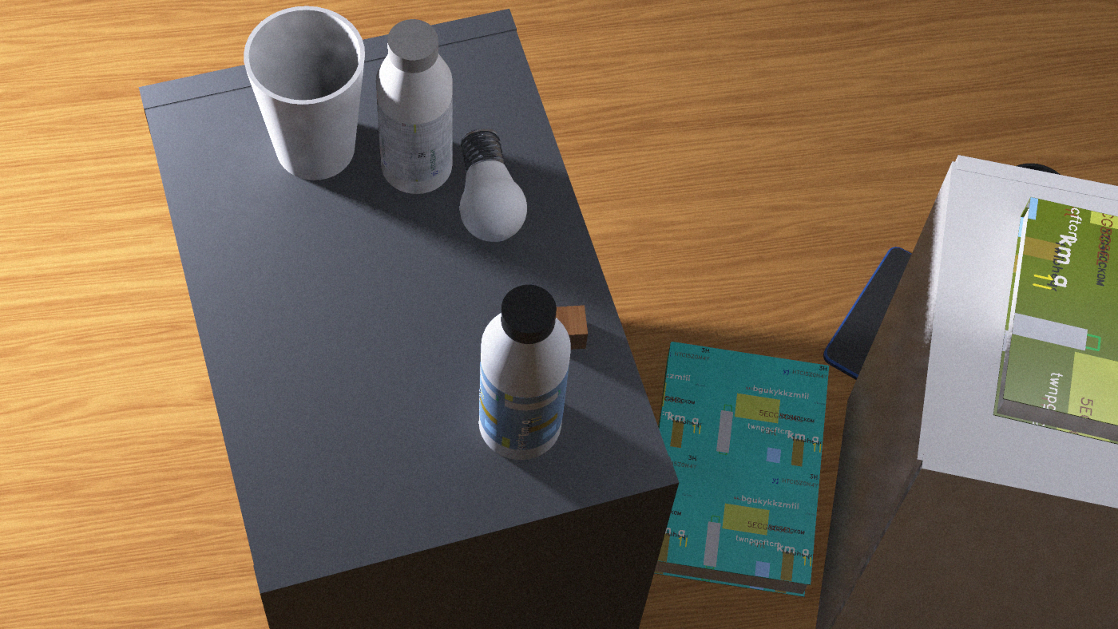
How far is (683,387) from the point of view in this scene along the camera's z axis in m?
1.61

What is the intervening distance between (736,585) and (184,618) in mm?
461

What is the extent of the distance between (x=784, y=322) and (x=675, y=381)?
0.13 meters

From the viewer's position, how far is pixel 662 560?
5.031ft

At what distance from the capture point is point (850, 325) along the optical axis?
1.67 metres

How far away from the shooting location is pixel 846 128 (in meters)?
1.78

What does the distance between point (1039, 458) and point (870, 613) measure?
0.910 feet

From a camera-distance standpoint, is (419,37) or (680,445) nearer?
(419,37)

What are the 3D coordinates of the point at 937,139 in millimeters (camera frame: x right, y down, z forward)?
(365, -169, 1784)

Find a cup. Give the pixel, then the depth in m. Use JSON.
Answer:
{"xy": [307, 71], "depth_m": 1.188}

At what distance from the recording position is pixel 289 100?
1.11m

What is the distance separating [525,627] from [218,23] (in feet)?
2.60

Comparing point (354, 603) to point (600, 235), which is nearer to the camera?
point (354, 603)

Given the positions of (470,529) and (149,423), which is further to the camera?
(149,423)

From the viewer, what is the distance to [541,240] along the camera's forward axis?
1192 mm

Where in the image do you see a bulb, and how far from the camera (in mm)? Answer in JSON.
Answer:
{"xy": [489, 189], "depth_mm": 1158}

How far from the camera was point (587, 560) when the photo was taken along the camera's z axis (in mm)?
1192

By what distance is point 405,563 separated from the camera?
1098 millimetres

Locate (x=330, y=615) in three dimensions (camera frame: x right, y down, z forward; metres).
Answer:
(-0.141, 0.186, 1.139)
